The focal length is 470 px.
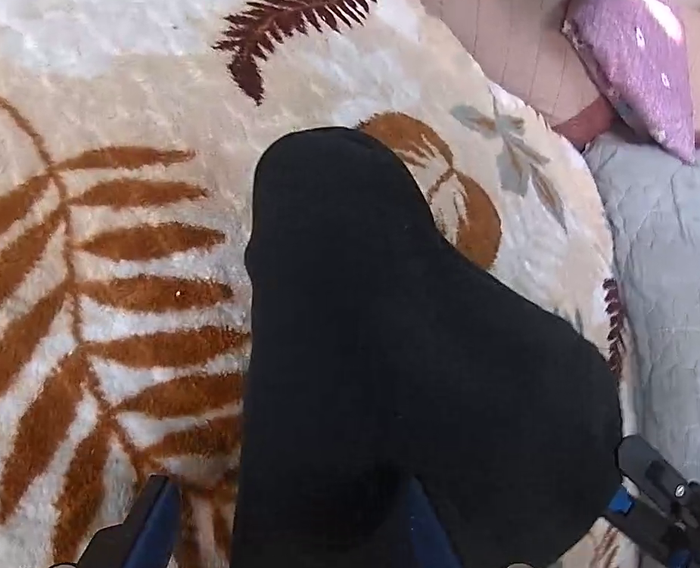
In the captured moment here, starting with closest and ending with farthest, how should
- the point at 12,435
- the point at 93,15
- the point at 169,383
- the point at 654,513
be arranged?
the point at 12,435, the point at 169,383, the point at 93,15, the point at 654,513

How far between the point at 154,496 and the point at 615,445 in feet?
0.69

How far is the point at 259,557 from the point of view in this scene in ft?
0.38

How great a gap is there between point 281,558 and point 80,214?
4.80 inches

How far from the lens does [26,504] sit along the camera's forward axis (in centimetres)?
8.7

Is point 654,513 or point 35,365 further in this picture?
point 654,513

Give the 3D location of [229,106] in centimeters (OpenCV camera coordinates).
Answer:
(-4.8, -7.6, 18.2)

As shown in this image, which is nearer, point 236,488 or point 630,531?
point 236,488

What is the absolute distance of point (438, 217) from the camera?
0.26 metres

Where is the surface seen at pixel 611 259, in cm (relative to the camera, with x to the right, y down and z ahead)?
(29.8, -3.9, 47.2)

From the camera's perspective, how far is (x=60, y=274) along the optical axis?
11.7cm

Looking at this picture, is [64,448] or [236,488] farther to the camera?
[236,488]

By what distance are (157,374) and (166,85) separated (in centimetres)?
11.5

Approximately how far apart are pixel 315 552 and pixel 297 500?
0.69 inches

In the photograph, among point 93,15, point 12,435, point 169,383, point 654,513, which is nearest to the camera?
point 12,435

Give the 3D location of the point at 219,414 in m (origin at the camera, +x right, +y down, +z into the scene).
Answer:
(-0.040, 0.040, 0.135)

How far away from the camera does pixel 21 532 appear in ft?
0.27

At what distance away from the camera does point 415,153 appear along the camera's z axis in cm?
26.5

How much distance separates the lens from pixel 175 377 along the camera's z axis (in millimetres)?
131

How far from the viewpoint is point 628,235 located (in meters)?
0.47

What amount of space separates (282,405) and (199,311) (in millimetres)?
41

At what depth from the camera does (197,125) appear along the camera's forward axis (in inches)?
6.59
